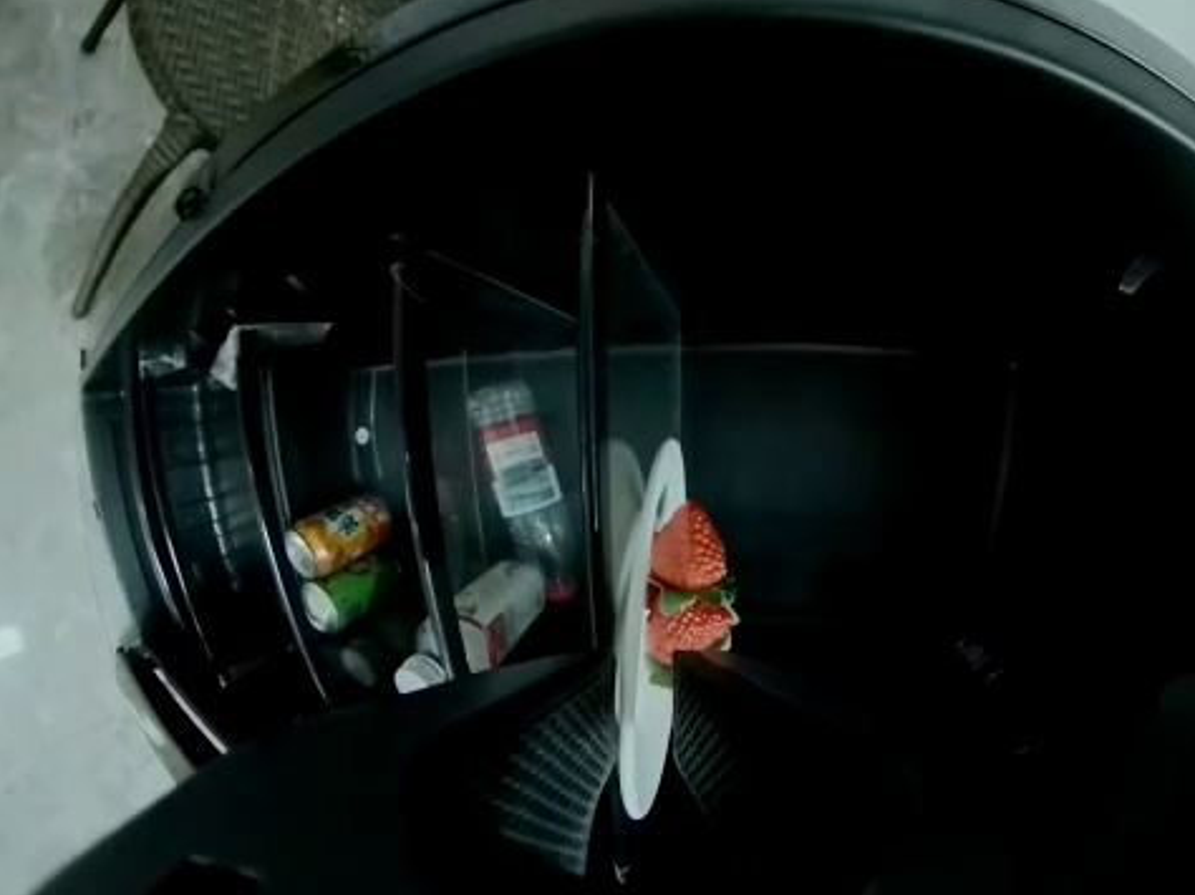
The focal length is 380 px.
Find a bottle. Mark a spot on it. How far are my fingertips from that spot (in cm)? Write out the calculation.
Where the fingertips would meet: pixel (670, 644), depth ≈ 11.0 cm
Bottle: pixel (502, 412), depth ≈ 34.5 cm
Ahead = object depth − fingertip depth = 34.5 − 11.0 = 23.5 cm
Right of the fingertips ≈ -14.2 cm
Down from the fingertips ≈ -10.8 cm
Total distance = √(ahead² + right² + down²) = √(23.5² + (-14.2)² + (-10.8)²) = 29.5 cm
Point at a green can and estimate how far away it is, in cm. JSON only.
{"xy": [334, 598], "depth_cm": 32.1}
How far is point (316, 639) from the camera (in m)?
0.320
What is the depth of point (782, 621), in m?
0.361
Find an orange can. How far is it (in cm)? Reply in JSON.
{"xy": [351, 528], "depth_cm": 35.0}
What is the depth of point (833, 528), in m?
0.343
